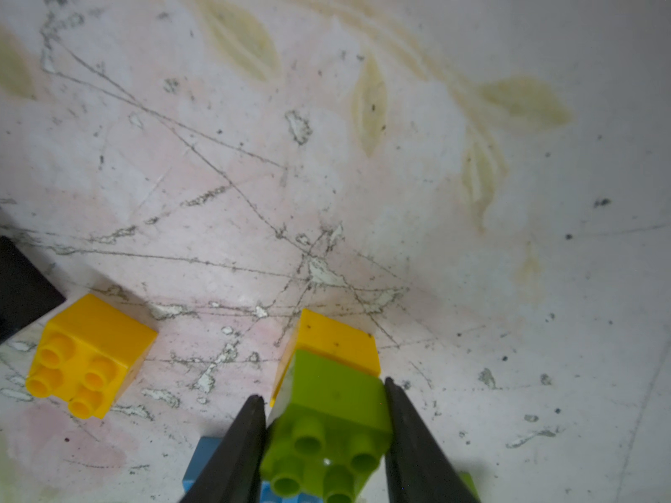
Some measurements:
The surface at (265, 299) or the surface at (82, 476): which one is farther away from the camera?
Answer: The surface at (82, 476)
Can you tell me which is farther away, the surface at (441, 412) or the surface at (111, 338)?
Answer: The surface at (441, 412)
How far is the surface at (459, 186) from me, looking through this camera in centimetres?
Answer: 9.7 cm
Depth of the surface at (395, 231) from the viewer in centimetres?
Answer: 10.2 cm
I want to know how far the surface at (459, 186) is from the surface at (441, 412). In centimetres, please.
Answer: 9.5 cm
Depth reading at the surface at (408, 252) in centimetres?
Answer: 10.5 cm
How far is the surface at (395, 231) located from the surface at (111, 338) in centimetres?
Answer: 11.3 cm
